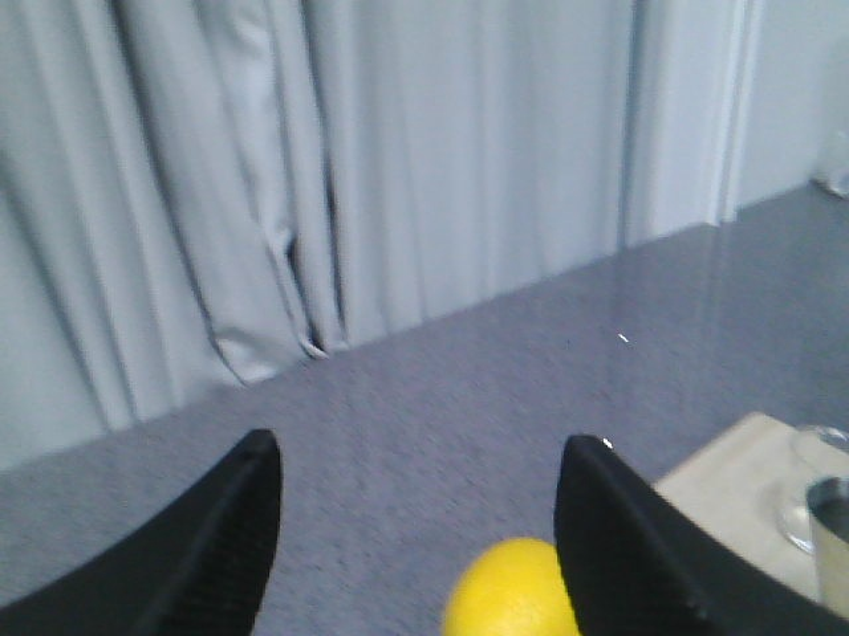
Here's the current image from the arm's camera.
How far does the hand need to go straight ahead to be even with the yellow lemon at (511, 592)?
Roughly 0.138 m.

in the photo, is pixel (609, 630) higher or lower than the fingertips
Lower.

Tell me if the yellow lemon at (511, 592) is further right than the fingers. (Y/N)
Y

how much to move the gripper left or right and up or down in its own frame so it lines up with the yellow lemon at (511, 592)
0.042 m to the right and 0.165 m down.

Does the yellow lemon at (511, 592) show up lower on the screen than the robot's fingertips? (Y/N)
Y.

